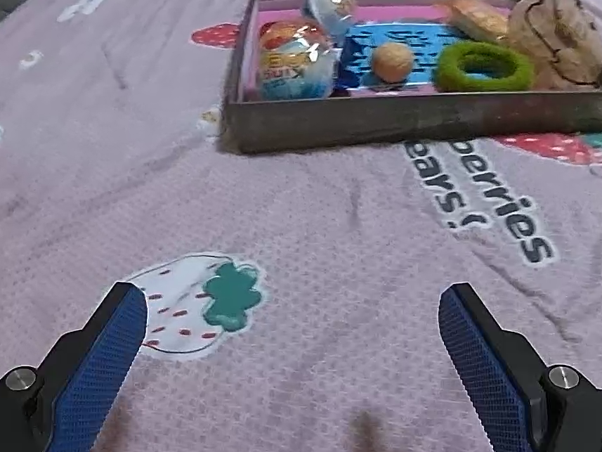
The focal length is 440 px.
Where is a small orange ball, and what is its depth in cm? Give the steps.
Position in the image: (391, 60)
Edge pixels: (370, 61), (413, 65)
Apparent span = √((413 - 370)² + (65 - 61)²) = 43 px
True span ≈ 3.3 cm
Depth = focal length · true span / apparent span = 440 · 3.3 / 43 = 33.8 cm
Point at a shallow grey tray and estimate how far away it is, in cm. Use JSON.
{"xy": [416, 115], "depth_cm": 27.4}
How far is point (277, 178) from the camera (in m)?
0.261
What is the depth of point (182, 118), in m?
0.307
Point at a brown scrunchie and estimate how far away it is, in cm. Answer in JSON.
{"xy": [556, 34], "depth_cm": 30.3}
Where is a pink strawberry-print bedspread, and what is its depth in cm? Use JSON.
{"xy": [177, 196], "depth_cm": 24.6}
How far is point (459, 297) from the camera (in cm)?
10.7
